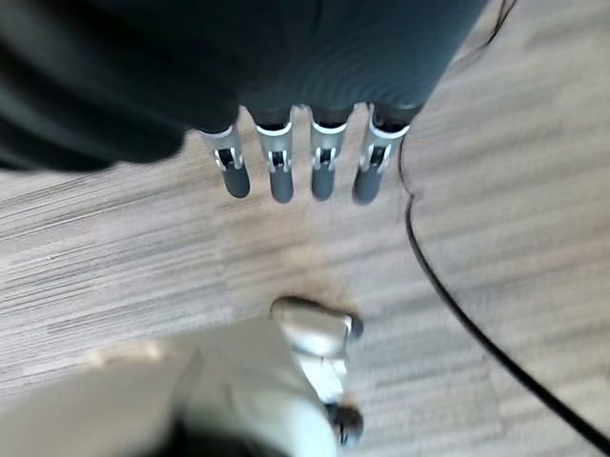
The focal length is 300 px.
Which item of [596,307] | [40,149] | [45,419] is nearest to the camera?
[40,149]

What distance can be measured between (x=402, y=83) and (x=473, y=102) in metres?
0.670

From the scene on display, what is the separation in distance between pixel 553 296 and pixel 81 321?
97.3cm

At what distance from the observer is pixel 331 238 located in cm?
61.3

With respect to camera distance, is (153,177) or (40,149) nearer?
(40,149)

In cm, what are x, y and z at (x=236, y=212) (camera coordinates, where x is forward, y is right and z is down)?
(62.5, -11.2, -6.3)

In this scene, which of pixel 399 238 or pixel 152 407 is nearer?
pixel 152 407

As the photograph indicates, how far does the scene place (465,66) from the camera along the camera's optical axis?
598 mm

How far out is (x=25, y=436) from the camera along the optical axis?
15.8cm

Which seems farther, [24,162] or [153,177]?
[153,177]

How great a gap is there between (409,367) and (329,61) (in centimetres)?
66.2

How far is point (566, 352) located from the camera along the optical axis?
23.46 inches

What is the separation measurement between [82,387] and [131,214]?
517 mm

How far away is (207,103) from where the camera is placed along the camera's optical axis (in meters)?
0.062

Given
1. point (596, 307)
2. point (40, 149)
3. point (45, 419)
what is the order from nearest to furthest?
point (40, 149) < point (45, 419) < point (596, 307)

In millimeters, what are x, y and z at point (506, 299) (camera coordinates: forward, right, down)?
(596, 426, 112)

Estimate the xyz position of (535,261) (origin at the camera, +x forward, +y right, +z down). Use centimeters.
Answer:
(59.4, 48.2, 3.6)

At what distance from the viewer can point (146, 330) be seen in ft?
2.103

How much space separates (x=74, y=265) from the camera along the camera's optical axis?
65.0 cm

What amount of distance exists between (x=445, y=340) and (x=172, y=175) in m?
0.654

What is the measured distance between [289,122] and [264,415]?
0.168 meters

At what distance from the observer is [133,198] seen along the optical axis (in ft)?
2.097

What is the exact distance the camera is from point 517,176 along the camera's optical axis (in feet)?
1.954
